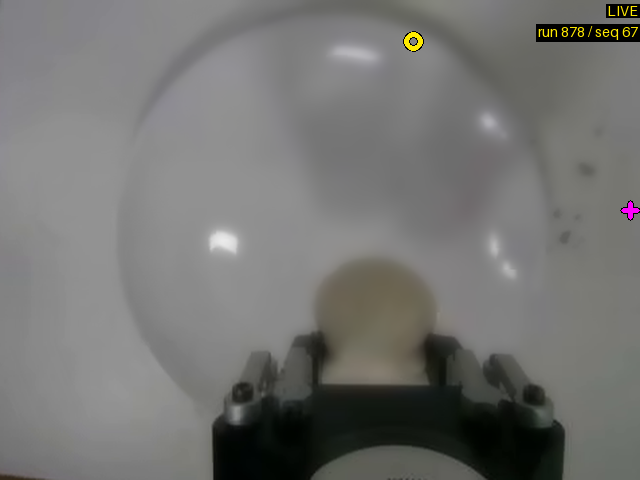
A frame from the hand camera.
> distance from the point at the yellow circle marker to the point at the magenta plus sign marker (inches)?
8.4 in
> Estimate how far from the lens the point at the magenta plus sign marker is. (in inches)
12.8 in
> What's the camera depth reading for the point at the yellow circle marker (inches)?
11.2 in
